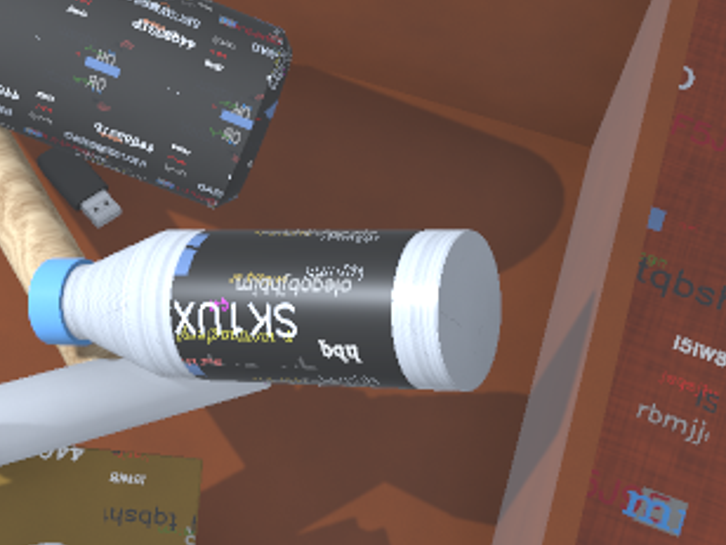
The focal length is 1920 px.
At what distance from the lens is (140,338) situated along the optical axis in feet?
2.040

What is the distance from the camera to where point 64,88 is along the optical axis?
68.6 cm

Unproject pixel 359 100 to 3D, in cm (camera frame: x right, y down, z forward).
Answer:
(-0.2, -7.5, 84.1)

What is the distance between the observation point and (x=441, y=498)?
2.453 ft

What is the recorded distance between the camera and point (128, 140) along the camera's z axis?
0.696 m

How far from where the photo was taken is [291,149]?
2.700 feet

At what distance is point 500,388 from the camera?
77.6cm

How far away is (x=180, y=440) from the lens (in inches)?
29.38

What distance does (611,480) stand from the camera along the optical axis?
76.5 centimetres
